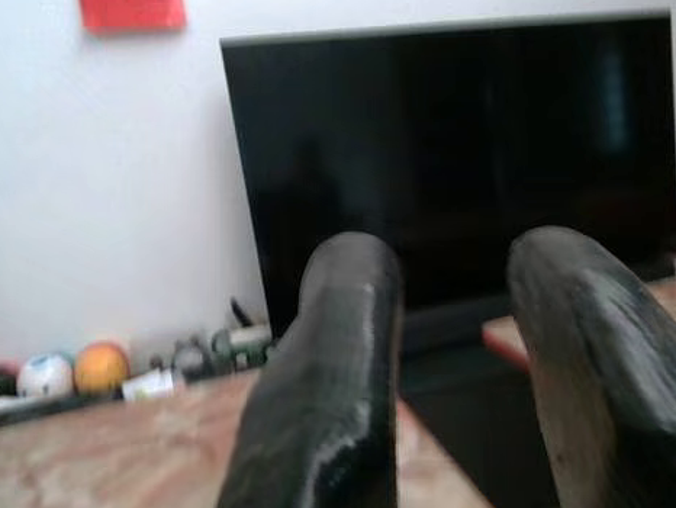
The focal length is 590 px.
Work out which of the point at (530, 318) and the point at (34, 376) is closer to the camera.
point at (530, 318)
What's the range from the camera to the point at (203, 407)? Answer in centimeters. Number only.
70.9
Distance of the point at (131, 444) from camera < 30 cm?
No
